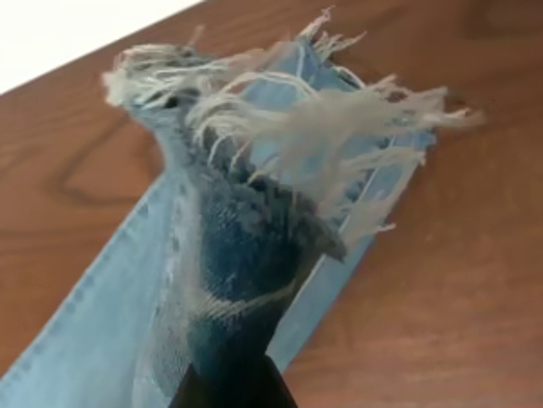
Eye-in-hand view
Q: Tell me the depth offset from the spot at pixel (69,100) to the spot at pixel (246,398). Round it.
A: -0.40 meters
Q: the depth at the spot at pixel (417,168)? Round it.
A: 0.35 meters
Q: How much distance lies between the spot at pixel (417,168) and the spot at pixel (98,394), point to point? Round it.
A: 0.25 meters
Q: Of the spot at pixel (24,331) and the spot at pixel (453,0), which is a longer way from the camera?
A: the spot at pixel (24,331)
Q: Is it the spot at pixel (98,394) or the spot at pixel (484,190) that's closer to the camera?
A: the spot at pixel (484,190)
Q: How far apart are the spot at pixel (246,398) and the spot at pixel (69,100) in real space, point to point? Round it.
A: 0.45 meters
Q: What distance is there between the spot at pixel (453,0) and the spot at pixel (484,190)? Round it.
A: 0.12 meters
